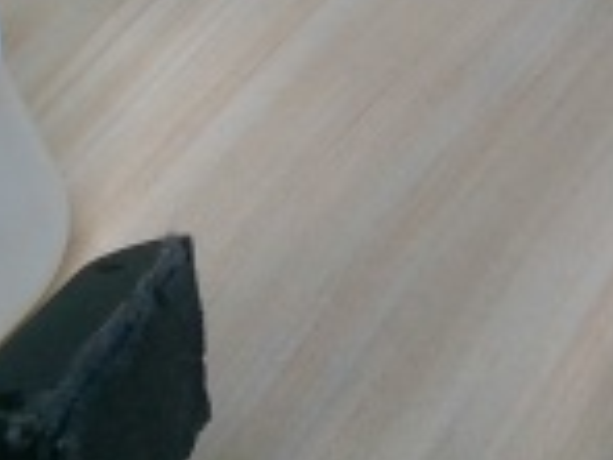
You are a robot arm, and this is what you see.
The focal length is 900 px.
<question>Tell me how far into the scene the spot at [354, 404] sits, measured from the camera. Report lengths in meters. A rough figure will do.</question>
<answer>The spot at [354, 404] has a depth from the camera of 0.15 meters.</answer>
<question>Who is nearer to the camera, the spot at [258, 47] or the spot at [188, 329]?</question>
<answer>Between the spot at [258, 47] and the spot at [188, 329], the one that comes first in depth is the spot at [188, 329].</answer>
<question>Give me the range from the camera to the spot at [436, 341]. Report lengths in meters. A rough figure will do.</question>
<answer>The photo places the spot at [436, 341] at a depth of 0.15 meters.</answer>
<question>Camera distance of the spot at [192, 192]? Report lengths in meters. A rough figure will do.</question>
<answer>The distance from the camera to the spot at [192, 192] is 0.18 meters.</answer>
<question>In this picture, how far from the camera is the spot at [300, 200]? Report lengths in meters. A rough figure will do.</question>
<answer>The spot at [300, 200] has a depth from the camera of 0.17 meters.</answer>
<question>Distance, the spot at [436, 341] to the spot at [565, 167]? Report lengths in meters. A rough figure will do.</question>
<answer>Measured point to point, the spot at [436, 341] and the spot at [565, 167] are 0.04 meters apart.</answer>
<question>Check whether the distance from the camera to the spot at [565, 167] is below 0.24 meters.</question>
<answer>yes</answer>
